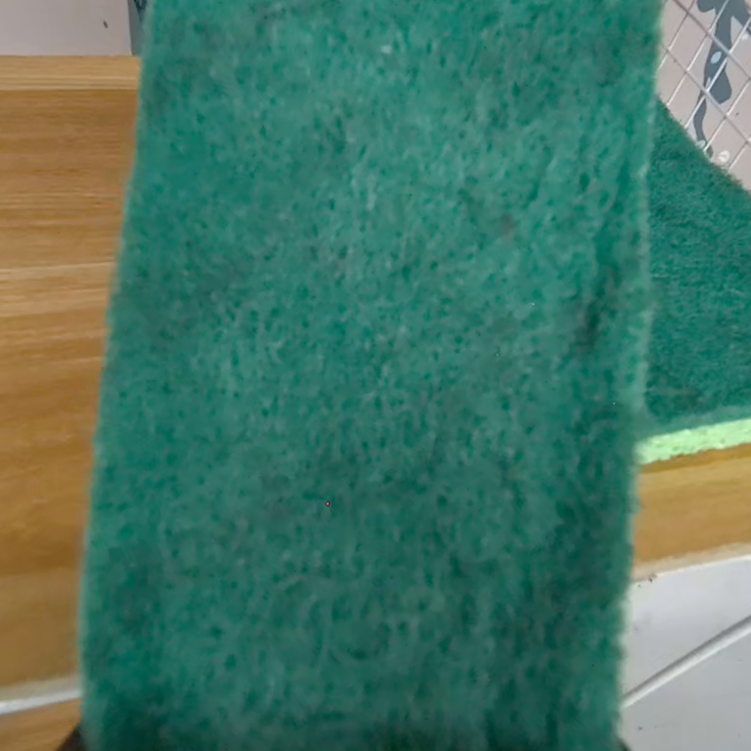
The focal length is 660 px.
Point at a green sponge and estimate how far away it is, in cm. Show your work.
Location: (374, 405)
Endpoints: (96, 437), (633, 454)
Size in pixels = sqrt((633 - 96)^2 + (454 - 437)^2) = 537 px
Physical size: about 6.3 cm
Depth = focal length * physical size / size in pixels = 660 * 6.3 / 537 = 7.7 cm
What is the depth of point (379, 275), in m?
0.08
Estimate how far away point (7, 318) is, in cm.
15.7
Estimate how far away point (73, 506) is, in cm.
13.2
